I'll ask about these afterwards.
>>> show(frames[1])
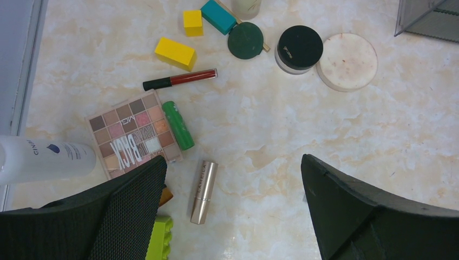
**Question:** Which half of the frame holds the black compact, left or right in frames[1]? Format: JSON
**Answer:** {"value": "right"}

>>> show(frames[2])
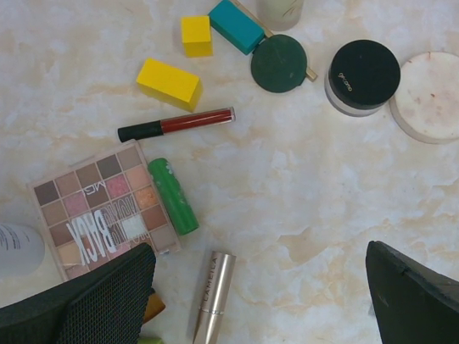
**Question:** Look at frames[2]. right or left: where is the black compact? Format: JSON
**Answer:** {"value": "right"}

